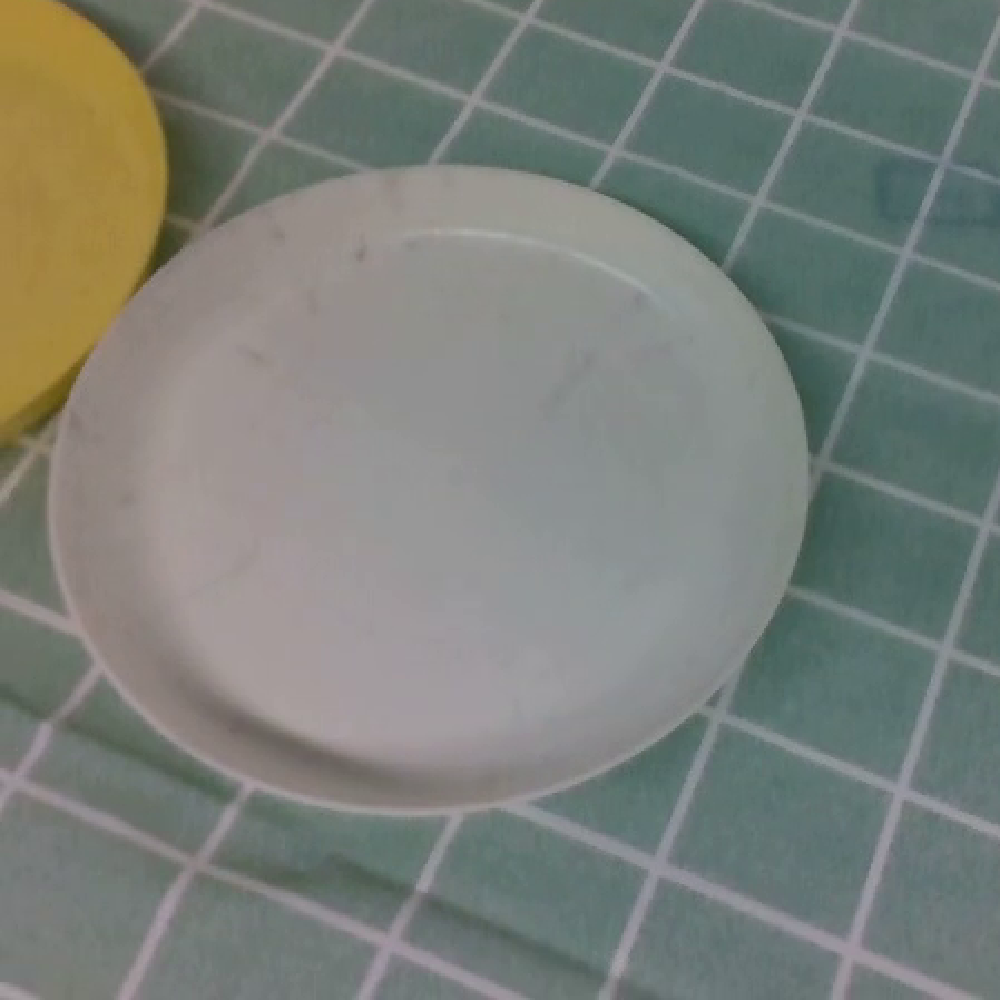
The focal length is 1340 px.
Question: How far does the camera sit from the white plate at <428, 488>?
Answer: Around 36 cm.

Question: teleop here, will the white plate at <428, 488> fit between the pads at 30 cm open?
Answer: Yes.

